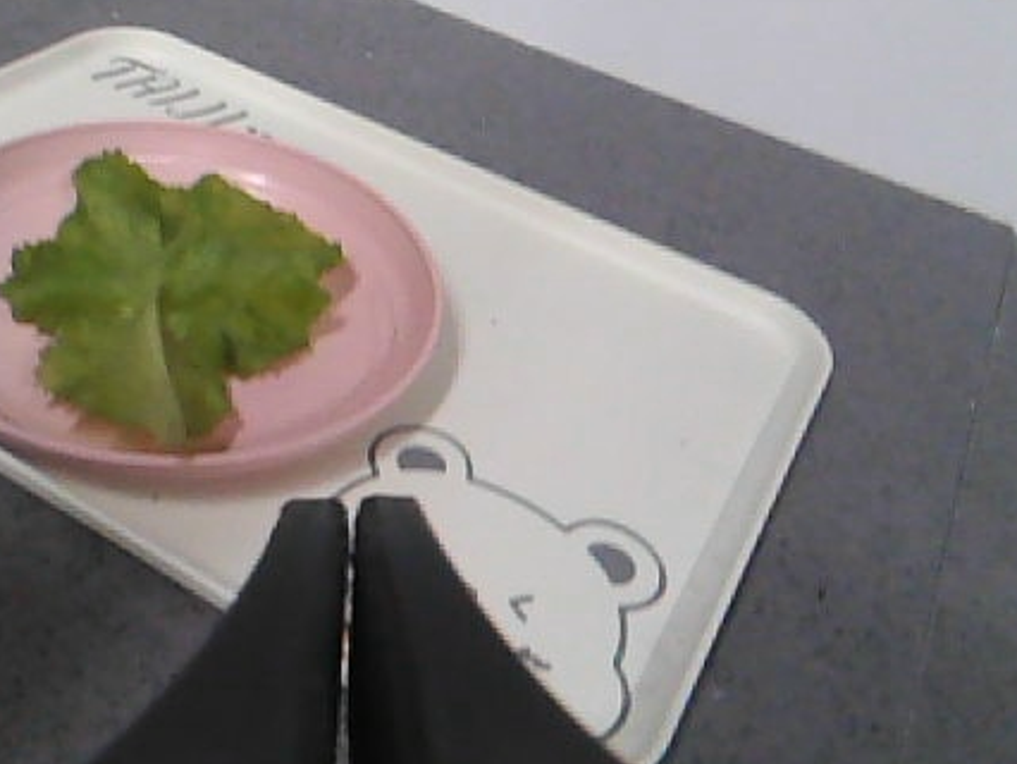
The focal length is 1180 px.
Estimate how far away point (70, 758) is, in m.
0.30
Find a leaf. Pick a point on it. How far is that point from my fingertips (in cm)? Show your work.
Where the fingertips would meet: pixel (355, 581), depth: about 12.0 cm
Leaf: pixel (168, 292), depth: about 41.7 cm
Ahead = object depth - fingertip depth = 41.7 - 12.0 = 29.7 cm
Right of the fingertips: about -6.5 cm
Down from the fingertips: about -2.8 cm
Straight-line distance = sqrt(ahead^2 + right^2 + down^2) = sqrt(29.7^2 + (-6.5)^2 + (-2.8)^2) = 30.5 cm
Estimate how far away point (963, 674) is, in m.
0.37
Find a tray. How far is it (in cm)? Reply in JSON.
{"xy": [598, 433], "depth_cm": 43.4}
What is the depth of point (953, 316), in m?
0.54
